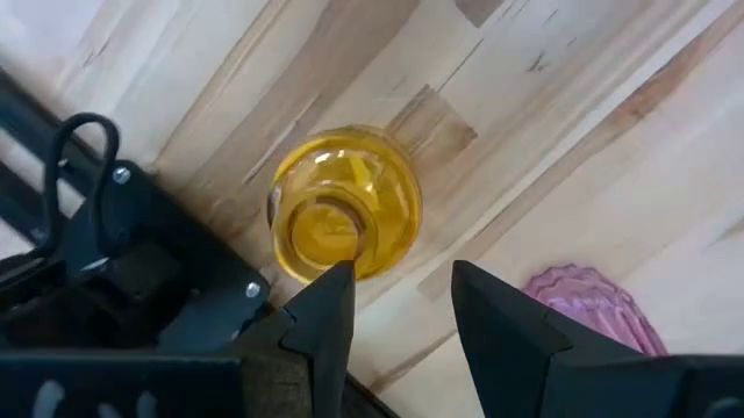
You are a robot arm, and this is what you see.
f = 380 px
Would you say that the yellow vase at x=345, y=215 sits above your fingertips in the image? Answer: Yes
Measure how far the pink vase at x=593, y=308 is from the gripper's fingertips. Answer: 15.9 cm
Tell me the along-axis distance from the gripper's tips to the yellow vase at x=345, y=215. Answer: 4.3 cm
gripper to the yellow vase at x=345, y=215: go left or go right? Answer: Left
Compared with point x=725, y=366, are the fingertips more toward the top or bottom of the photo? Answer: Top
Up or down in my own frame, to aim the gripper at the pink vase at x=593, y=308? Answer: Down
